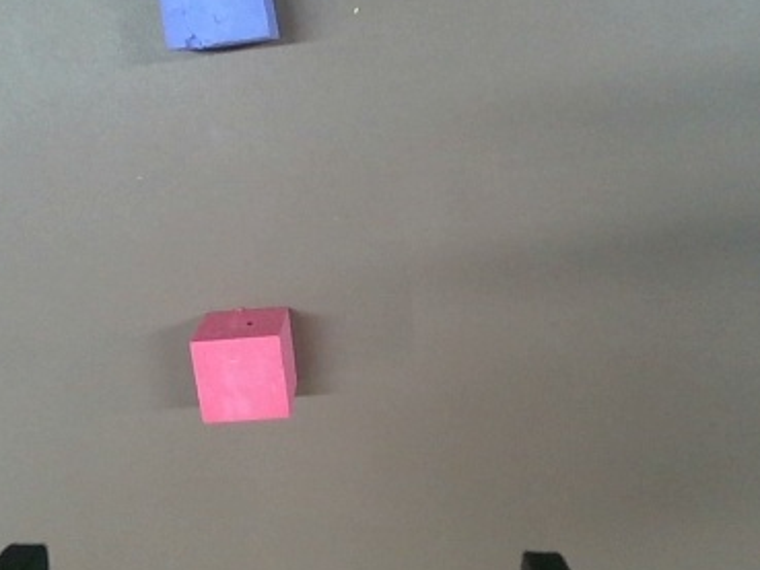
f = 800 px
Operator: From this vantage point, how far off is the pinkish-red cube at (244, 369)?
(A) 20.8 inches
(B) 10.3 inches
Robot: A
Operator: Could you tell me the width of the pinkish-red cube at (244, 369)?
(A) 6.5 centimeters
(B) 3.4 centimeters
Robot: A
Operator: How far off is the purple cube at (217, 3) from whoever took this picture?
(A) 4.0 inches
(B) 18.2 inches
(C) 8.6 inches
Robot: B
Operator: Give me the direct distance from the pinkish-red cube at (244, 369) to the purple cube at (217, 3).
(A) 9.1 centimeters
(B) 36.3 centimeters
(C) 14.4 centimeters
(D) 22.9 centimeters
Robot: D
